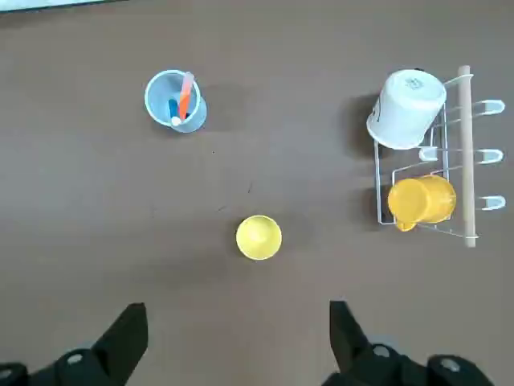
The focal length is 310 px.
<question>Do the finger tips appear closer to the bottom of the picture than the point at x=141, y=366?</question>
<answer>no</answer>
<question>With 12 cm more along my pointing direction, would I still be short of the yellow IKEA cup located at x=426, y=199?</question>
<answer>yes</answer>
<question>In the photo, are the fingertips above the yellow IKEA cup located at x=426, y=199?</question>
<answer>no</answer>
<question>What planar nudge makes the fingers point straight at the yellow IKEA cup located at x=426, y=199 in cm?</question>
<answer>24.4 cm to the right, 1.5 cm up</answer>
